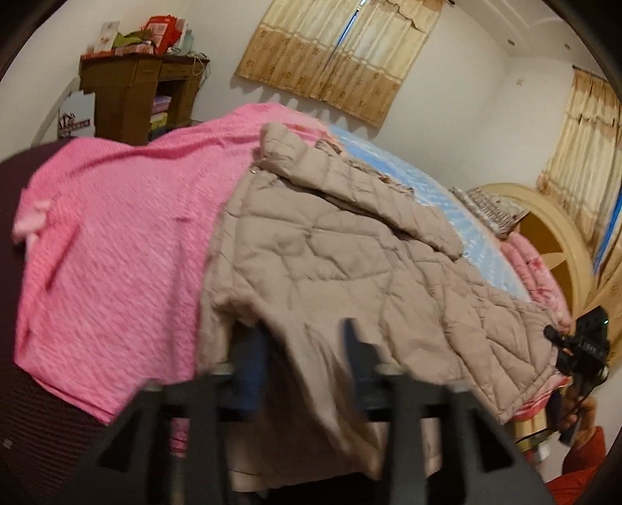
1. Would you say pixel 283,72 or pixel 194,230 is farther from the camera?
pixel 283,72
2. Of pixel 185,223 and pixel 416,155, which has the smaller depth?
pixel 185,223
3. What's the distance to pixel 382,80 from the camera position in m?
1.61
4. Which is nearer to us in this shot, pixel 417,349 or pixel 472,104?
pixel 417,349
